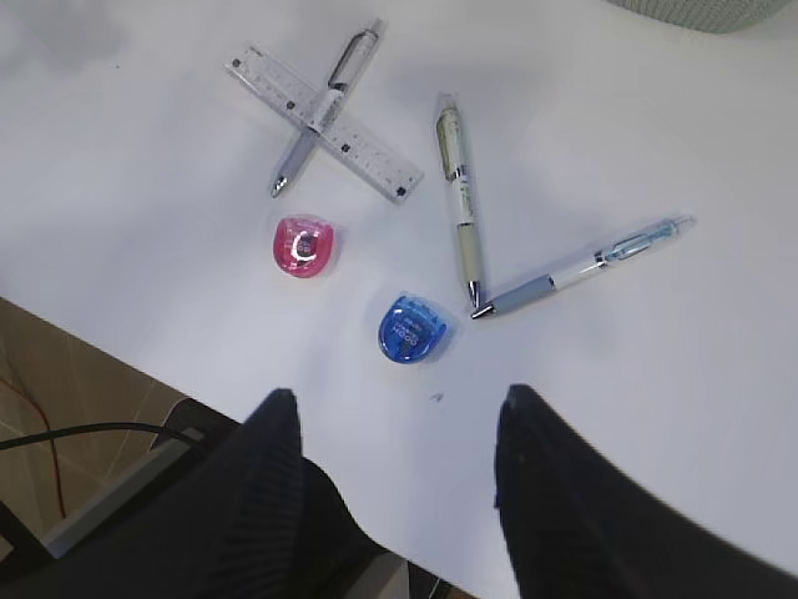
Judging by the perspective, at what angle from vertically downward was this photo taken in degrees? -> 12 deg.
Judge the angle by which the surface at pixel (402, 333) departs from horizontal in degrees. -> 1 deg.
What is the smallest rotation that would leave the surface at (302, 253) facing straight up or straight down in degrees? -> 8 deg.
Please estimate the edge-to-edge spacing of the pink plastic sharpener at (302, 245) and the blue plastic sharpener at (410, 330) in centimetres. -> 5 centimetres.
